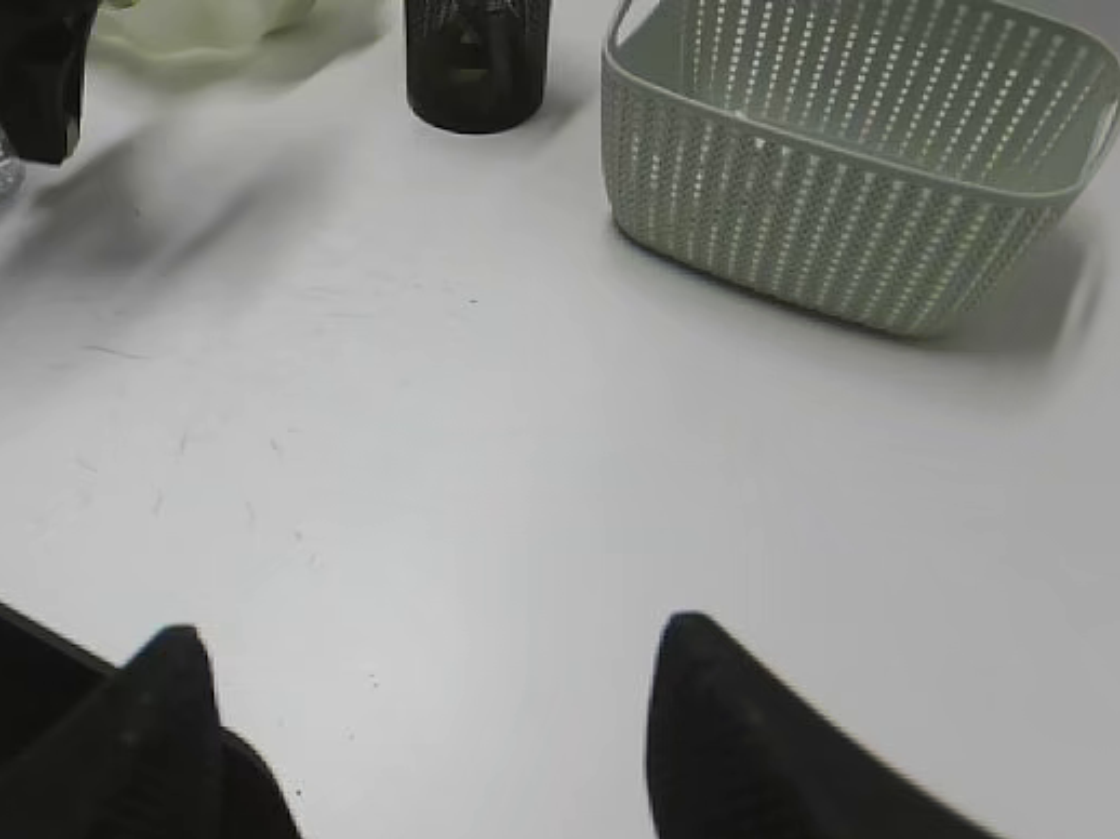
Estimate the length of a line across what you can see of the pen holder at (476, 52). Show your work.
Real span: about 7.4 cm
Opposite edges: (407, 67), (545, 67)
Span in the image = 545 - 407 = 138 px
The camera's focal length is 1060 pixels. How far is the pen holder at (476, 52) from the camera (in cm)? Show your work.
Depth = focal length * real span / span in the image = 1060 * 7.4 / 138 = 56.8 cm
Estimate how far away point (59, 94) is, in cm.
45.4
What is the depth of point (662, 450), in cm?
43.5
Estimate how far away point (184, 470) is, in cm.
42.9
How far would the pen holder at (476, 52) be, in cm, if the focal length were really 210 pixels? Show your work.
Depth = focal length * real span / span in the image = 210 * 7.4 / 138 = 11.3 cm
